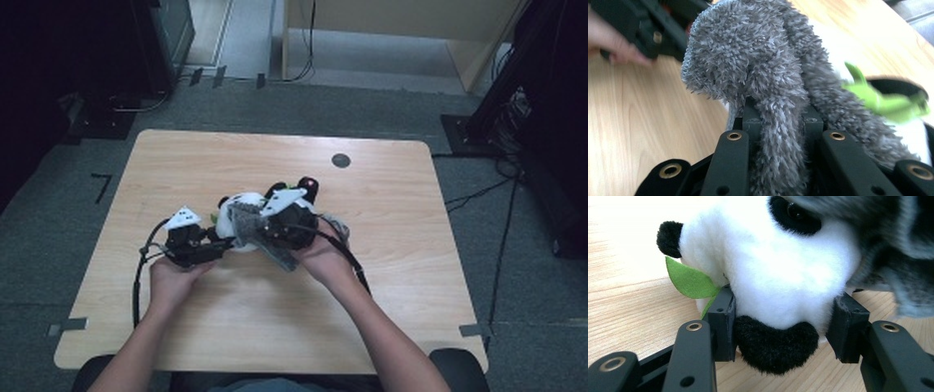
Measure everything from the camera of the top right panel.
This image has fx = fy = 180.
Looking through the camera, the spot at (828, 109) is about 8.7 centimetres away.
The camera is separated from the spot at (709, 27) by 8.9 centimetres.
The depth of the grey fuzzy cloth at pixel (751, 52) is 8.7 centimetres.
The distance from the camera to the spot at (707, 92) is 9.6 centimetres.
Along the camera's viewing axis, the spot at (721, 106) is 21.5 centimetres out.
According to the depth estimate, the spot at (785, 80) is 8.4 centimetres from the camera.
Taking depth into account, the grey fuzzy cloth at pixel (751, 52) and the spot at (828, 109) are 4.7 centimetres apart.
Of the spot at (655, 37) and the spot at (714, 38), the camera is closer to the spot at (714, 38).
